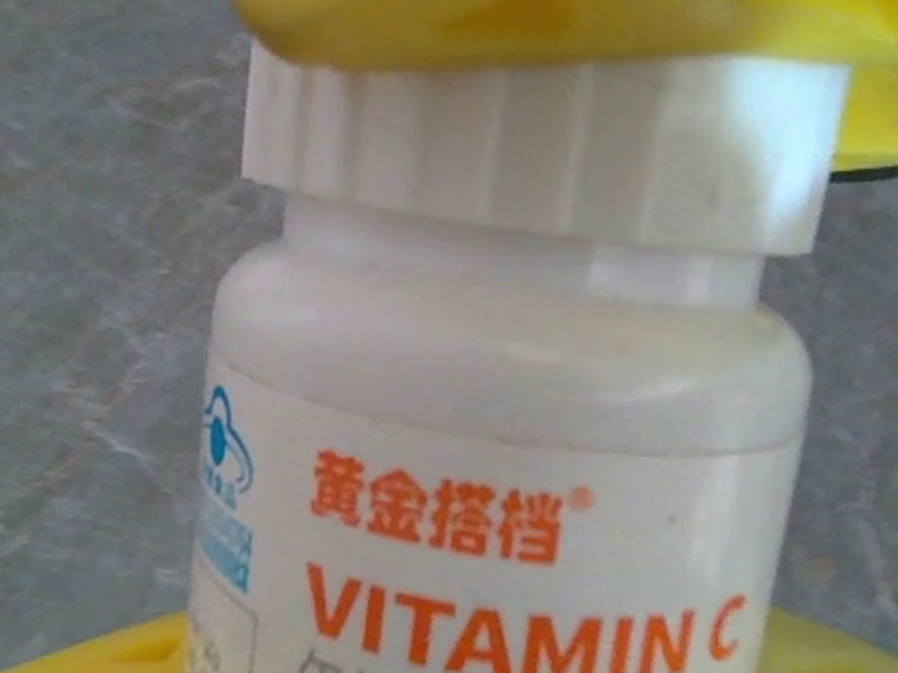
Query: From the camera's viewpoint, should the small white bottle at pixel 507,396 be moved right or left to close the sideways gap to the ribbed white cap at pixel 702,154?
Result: Right.
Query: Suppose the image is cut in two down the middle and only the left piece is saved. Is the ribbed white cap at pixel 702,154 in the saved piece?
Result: No.
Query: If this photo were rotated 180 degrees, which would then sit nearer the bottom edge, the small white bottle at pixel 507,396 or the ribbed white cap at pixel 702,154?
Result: The ribbed white cap.
